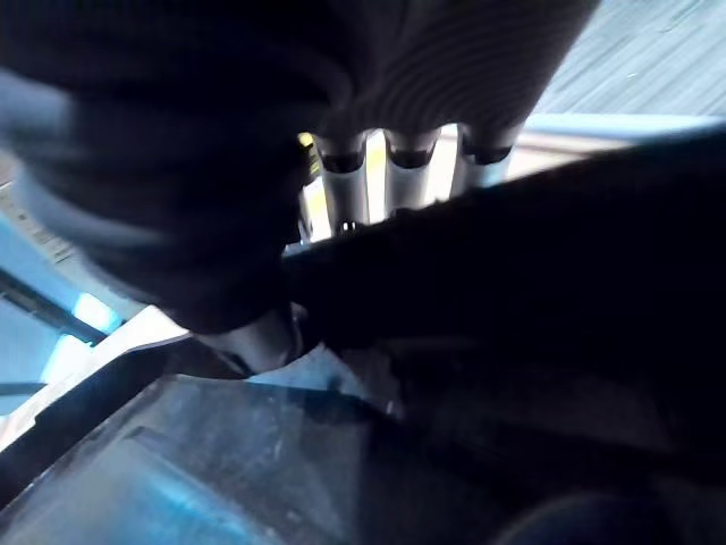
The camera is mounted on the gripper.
1. What distance separates the spot at pixel <185, 48> from the camera (inches)? Digits only.
1.7
2. At what distance from the camera does the spot at pixel <349, 118> appear (inches)? Digits only.
2.9
3. Checking: how far is the spot at pixel <604, 198> from my camera right now (inches)? Digits only.
3.1
4. Depth of the spot at pixel <523, 86> from the viewer (inches)? Digits only.
2.8
5. Order the spot at pixel <455, 514> and the spot at pixel <557, 49> by distance to the camera: which is closest?
spot at pixel <557, 49>
6. The spot at pixel <611, 413> is how far from the camera (inches)? Digits only.
3.8
